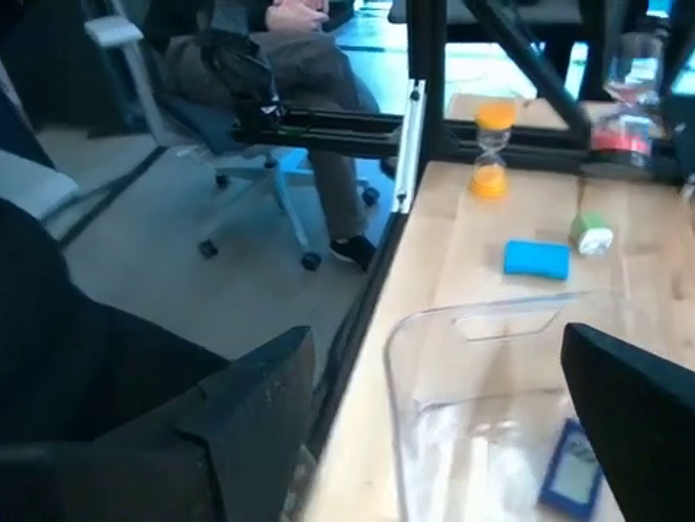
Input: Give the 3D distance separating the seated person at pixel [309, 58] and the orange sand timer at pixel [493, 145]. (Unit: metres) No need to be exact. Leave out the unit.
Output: 0.86
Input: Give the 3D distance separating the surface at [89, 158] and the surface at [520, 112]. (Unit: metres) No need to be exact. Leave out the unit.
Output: 2.32
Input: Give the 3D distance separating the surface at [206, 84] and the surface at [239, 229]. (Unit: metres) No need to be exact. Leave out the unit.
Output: 0.64
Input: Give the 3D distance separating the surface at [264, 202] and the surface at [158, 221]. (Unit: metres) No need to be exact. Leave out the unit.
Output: 0.43
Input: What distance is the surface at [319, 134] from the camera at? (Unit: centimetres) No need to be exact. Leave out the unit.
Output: 67
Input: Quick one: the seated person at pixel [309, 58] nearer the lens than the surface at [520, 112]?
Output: No.
